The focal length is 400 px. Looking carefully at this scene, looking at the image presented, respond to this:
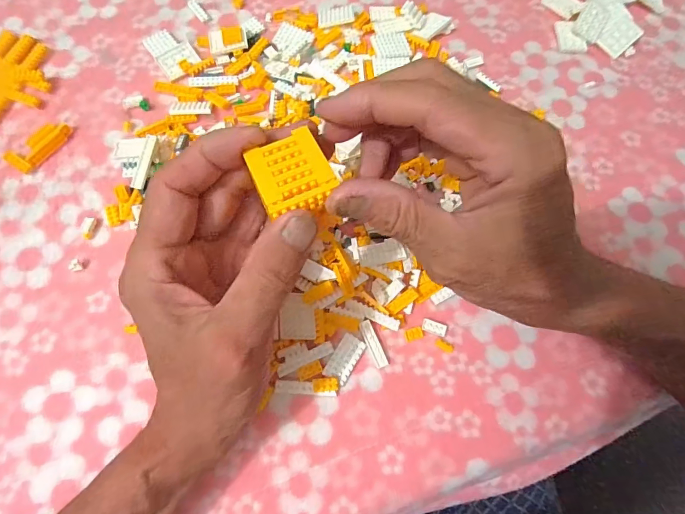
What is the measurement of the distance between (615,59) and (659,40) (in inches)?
2.12

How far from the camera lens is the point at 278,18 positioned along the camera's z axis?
0.35m

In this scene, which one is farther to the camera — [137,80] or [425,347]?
[137,80]

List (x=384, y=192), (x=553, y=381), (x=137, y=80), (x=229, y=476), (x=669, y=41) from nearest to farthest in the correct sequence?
(x=384, y=192)
(x=229, y=476)
(x=553, y=381)
(x=137, y=80)
(x=669, y=41)

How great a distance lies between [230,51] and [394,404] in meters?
0.31

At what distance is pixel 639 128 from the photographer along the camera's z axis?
0.34 meters

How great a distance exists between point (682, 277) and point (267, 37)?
382 mm

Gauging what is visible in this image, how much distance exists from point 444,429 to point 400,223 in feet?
0.52

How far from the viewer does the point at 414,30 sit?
351 mm

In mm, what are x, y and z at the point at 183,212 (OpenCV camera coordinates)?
(-71, -20, 176)

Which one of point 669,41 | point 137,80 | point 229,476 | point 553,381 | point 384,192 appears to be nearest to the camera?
point 384,192

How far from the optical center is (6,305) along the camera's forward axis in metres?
0.27

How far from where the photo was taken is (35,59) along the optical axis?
1.076 ft

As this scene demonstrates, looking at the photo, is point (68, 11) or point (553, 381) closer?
point (553, 381)

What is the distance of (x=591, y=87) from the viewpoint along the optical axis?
1.151 ft

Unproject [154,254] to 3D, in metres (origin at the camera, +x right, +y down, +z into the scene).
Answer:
(-0.080, -0.001, 0.167)

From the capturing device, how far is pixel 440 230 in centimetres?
17.3

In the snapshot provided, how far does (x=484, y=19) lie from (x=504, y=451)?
14.44 inches

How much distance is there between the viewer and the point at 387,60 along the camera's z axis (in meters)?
0.34

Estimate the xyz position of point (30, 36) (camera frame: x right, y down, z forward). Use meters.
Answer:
(-0.272, -0.192, 0.339)

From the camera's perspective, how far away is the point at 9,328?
26.2 centimetres

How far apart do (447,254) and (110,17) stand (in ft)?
1.25

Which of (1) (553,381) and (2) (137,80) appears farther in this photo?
(2) (137,80)
